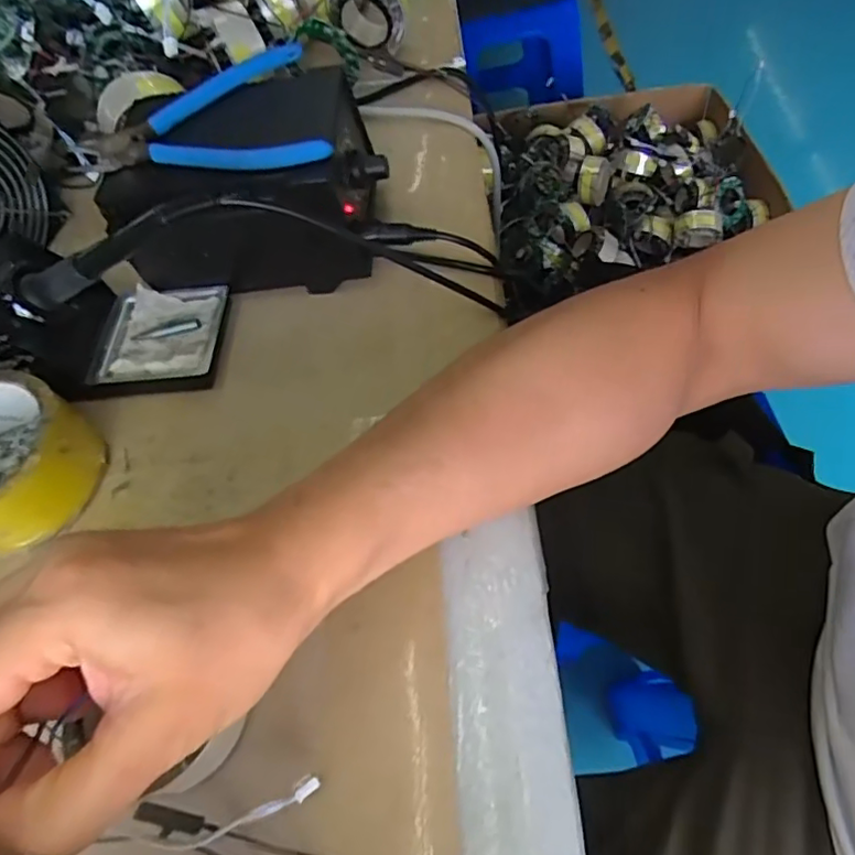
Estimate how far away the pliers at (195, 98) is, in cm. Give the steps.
Edge pixels: (88, 143), (333, 153)
Actual span across the view ≈ 14.4 cm
Span in pixels = √((333 - 88)² + (153 - 143)²) = 245 px
Focal length ≈ 610 px
Depth = focal length × actual span / span in pixels = 610 × 14.4 / 245 = 35.9 cm
